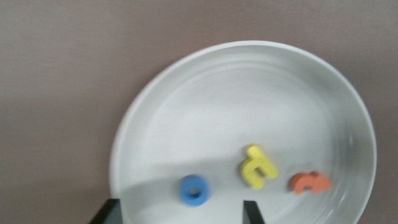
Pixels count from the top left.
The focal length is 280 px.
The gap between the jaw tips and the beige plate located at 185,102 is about 0.081 meters.
